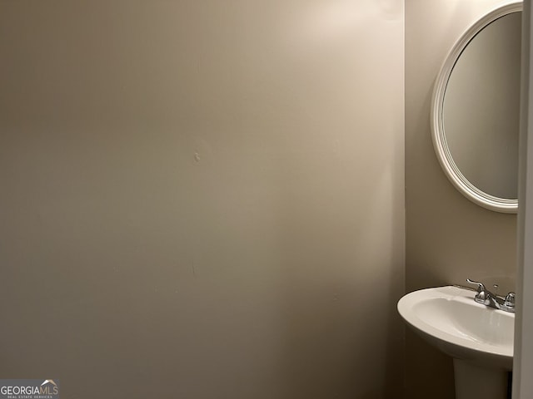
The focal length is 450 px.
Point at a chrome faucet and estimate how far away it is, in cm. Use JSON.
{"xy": [493, 298], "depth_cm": 151.2}
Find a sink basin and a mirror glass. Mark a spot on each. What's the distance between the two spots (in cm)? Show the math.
Sink basin: pixel (460, 325), depth ≈ 157.8 cm
Mirror glass: pixel (487, 107), depth ≈ 159.2 cm
Gap in the image plane ≈ 76.8 cm
Depth gap = 159.2 - 157.8 = 1.4 cm
Straight-line distance = sqrt(gap in the image plane^2 + depth gap^2) = sqrt(76.8^2 + 1.4^2) = 76.8 cm
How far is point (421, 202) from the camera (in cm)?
184.8
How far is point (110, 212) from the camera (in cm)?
146.7
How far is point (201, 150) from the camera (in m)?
1.569
